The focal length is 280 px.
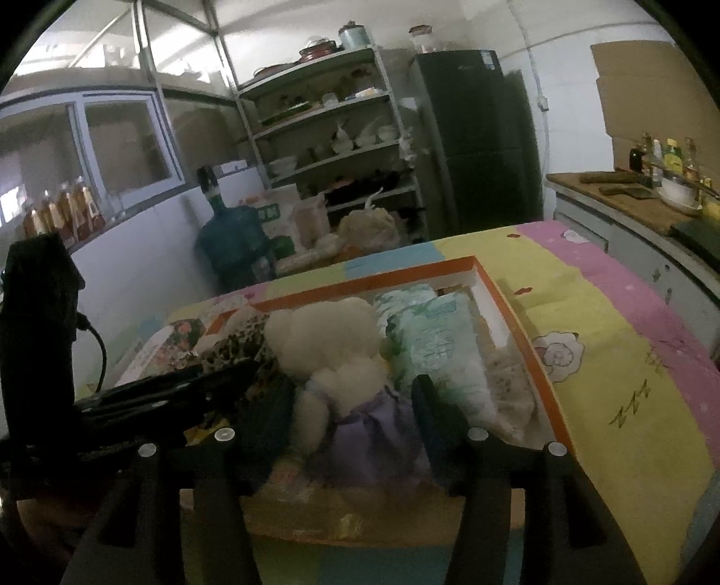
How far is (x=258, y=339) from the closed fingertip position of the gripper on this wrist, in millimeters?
83

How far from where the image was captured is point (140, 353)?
0.24 metres

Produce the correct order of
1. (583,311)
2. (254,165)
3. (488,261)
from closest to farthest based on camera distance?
1. (583,311)
2. (488,261)
3. (254,165)

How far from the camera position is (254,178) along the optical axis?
1578 millimetres

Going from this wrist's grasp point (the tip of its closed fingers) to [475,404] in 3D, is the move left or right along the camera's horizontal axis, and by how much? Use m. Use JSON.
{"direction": "right", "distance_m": 0.054}

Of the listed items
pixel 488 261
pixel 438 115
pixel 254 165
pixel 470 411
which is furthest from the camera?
pixel 254 165

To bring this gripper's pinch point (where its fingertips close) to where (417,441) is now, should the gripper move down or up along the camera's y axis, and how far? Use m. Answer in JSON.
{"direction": "down", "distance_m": 0.019}

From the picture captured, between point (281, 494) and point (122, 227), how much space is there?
859 millimetres

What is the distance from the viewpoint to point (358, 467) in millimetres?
101

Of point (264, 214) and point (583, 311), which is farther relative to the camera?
point (264, 214)

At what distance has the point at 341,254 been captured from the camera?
38.02 inches

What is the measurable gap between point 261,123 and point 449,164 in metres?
1.27

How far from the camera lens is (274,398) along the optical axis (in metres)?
0.10

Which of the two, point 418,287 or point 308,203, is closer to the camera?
point 418,287

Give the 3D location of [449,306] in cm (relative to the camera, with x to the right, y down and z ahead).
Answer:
(5.1, -0.1, 14.3)

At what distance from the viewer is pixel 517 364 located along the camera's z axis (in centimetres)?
14.9

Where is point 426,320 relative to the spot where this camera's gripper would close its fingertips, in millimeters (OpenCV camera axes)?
(37, -30, 13)

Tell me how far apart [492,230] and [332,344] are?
34.2 centimetres

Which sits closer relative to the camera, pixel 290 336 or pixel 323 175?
pixel 290 336

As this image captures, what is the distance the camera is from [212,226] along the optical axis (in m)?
0.92

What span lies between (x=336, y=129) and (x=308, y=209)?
893 mm

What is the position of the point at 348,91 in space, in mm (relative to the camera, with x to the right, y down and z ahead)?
(-46, -1594, 1594)

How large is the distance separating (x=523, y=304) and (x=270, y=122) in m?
1.94

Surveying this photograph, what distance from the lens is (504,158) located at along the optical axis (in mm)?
1404

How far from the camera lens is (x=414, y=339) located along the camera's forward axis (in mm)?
136

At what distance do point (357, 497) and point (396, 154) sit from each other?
2045mm

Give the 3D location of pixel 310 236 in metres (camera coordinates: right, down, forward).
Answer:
(-0.227, -0.364, 1.392)
